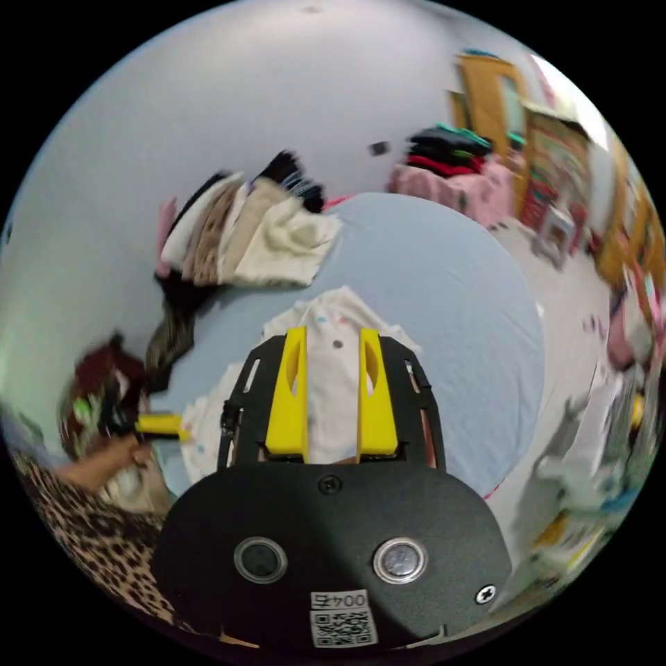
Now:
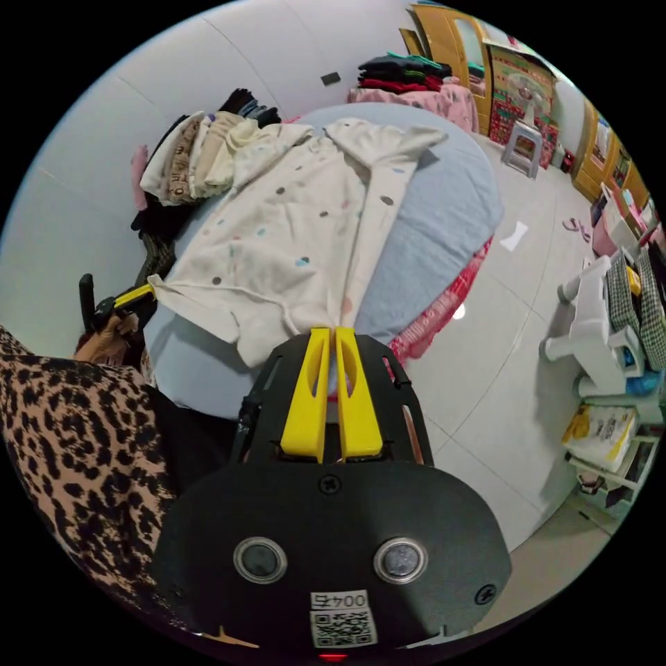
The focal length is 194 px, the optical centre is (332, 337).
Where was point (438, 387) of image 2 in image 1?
hidden
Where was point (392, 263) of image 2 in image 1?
hidden
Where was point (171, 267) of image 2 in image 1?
[189, 353]
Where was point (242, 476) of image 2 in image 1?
on the gripper
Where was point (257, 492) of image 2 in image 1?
on the gripper
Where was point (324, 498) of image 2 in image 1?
on the gripper
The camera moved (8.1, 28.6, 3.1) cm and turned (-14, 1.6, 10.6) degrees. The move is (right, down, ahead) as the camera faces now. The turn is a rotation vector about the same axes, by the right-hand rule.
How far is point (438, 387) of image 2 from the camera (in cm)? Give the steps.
Match in image 1: hidden, so can't triangulate
Depth by eye ≈ 95.8 cm
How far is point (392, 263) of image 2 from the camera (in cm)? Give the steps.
Match in image 1: hidden, so can't triangulate
Depth by eye ≈ 28.0 cm
